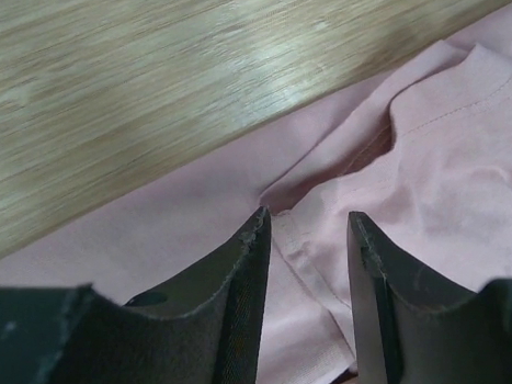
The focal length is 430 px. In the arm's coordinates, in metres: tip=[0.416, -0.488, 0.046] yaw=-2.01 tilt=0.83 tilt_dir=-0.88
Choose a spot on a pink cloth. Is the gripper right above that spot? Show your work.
Pink cloth: at (501, 162)
Going straight down, the gripper lands at: (292, 207)
Error right in the image ~ 0.093 m
Error up in the image ~ 0.013 m
Image right, in the arm's axes = (cos(yaw), sin(yaw)) = (cos(-2.01), sin(-2.01)) = (-0.425, -0.905)
Image up, in the arm's axes = (-sin(yaw), cos(yaw)) = (0.905, -0.425)
Move = error right * image right + error up * image up = 0.093 * (-0.425, -0.905) + 0.013 * (0.905, -0.425) = (-0.028, -0.090) m
Target = tip + move = (0.416, -0.488) + (-0.028, -0.090) = (0.388, -0.578) m
Length of the move = sqrt((-0.028)**2 + (-0.090)**2) = 0.094 m
Lined up (within 0.02 m)? 0.094 >= 0.02, so no
